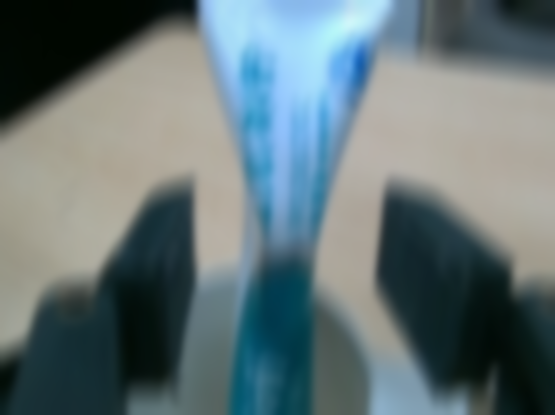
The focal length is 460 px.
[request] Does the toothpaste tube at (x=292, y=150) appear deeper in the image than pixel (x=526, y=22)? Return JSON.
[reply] {"result": false}
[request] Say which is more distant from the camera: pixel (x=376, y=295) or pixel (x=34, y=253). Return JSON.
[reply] {"result": "pixel (x=34, y=253)"}
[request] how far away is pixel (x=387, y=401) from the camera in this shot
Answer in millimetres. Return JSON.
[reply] {"result_mm": 119}
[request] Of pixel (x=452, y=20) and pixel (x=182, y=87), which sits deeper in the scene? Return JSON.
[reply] {"result": "pixel (x=452, y=20)"}
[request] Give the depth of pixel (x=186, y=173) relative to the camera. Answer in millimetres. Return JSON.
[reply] {"result_mm": 344}
